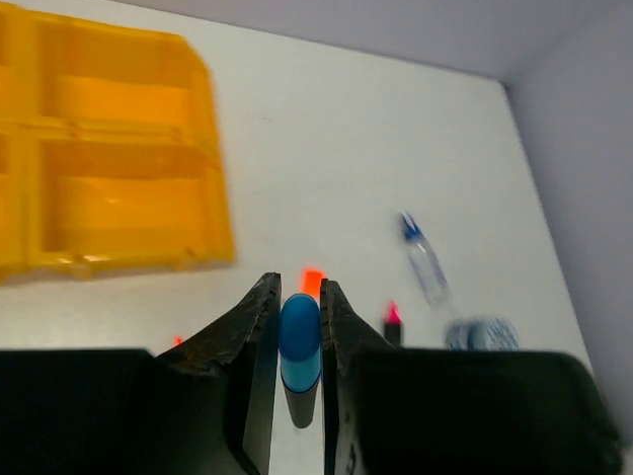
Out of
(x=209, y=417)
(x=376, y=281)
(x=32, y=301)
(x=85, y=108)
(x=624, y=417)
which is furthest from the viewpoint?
(x=624, y=417)

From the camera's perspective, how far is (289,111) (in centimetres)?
55.5

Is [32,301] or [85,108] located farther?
[85,108]

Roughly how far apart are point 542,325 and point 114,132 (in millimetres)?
671

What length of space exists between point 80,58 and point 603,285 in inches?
33.24

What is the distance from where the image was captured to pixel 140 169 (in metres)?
0.42

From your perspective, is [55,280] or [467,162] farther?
[467,162]

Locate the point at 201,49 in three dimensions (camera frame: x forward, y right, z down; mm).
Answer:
(522, -152, -248)

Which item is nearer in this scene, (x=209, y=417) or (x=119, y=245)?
(x=209, y=417)

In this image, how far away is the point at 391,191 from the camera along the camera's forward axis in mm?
592

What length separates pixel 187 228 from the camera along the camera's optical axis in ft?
1.45

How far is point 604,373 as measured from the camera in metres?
0.69

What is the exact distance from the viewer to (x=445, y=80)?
735 mm

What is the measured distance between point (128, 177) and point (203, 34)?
236 millimetres

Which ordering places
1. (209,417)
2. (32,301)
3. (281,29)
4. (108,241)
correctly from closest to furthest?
(209,417), (32,301), (108,241), (281,29)

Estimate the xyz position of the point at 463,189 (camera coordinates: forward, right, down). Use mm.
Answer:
(664, 245, -80)

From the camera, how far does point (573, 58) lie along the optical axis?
2.346 feet

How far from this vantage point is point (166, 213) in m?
0.44

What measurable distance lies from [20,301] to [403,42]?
63.8cm

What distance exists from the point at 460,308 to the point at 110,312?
457 mm

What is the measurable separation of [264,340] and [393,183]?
53.2 centimetres

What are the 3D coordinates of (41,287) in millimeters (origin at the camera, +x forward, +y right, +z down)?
(367, -257, 46)

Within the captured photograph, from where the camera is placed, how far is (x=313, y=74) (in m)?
0.59
